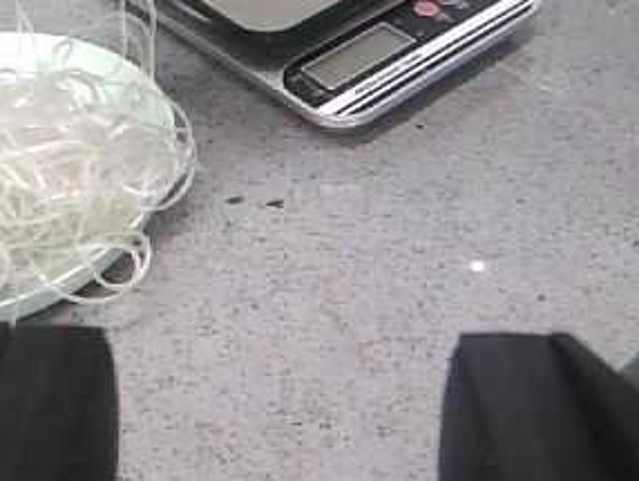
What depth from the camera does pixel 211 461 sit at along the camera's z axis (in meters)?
0.370

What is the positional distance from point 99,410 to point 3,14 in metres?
0.507

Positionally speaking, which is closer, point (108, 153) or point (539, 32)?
point (108, 153)

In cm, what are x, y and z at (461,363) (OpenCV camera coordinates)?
(1.4, 1.2, 11.0)

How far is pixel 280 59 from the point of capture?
1.616ft

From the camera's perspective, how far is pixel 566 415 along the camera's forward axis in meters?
0.102

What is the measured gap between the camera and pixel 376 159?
1.560 feet

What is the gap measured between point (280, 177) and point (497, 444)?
0.374 meters

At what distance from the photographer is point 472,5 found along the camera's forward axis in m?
0.523

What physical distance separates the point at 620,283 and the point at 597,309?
0.055 ft

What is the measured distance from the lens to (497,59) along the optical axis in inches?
20.79

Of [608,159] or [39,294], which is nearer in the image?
[39,294]

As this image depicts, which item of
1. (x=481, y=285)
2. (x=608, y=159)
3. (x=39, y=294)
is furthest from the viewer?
(x=608, y=159)

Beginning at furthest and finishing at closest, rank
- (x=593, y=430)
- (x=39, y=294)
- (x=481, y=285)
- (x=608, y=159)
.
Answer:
(x=608, y=159), (x=481, y=285), (x=39, y=294), (x=593, y=430)

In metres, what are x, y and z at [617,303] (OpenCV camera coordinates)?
(0.111, 0.023, 0.416)

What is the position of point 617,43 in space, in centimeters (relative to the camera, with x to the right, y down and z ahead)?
(14.6, -9.6, 53.5)

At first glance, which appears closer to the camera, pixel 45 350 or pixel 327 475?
pixel 45 350

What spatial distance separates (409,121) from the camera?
49.4 cm

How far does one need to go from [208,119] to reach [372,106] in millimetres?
78

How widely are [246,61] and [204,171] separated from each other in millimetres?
58

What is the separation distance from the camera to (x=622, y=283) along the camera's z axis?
423 millimetres

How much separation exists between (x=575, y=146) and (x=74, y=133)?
8.53 inches

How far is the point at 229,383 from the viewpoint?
392 mm
